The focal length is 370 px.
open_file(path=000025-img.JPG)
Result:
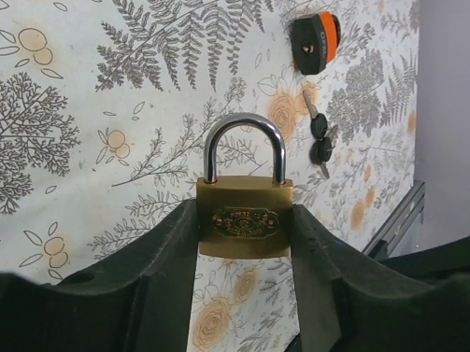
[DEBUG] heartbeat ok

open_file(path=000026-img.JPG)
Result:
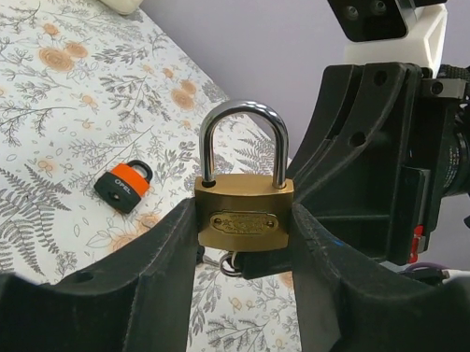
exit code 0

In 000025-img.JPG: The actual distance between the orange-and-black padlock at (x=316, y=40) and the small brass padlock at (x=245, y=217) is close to 7.9 inches.
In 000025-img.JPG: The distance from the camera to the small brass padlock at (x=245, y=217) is 5.3 inches.
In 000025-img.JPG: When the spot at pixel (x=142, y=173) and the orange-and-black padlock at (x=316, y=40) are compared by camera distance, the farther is the orange-and-black padlock at (x=316, y=40).
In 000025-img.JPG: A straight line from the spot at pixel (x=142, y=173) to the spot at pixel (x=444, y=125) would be 22.1 inches long.
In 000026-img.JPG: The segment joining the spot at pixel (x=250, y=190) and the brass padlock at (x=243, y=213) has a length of 0.4 inches.
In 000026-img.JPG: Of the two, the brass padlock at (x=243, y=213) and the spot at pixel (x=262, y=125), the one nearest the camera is the brass padlock at (x=243, y=213).
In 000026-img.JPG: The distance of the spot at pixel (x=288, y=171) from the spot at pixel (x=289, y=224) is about 2.0 inches.
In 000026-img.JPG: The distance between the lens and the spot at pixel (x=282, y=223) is 5.5 inches.
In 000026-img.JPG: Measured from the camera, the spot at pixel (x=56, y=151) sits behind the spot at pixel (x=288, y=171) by 7.7 inches.
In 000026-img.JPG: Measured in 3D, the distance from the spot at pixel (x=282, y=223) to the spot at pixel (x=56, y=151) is 12.5 inches.
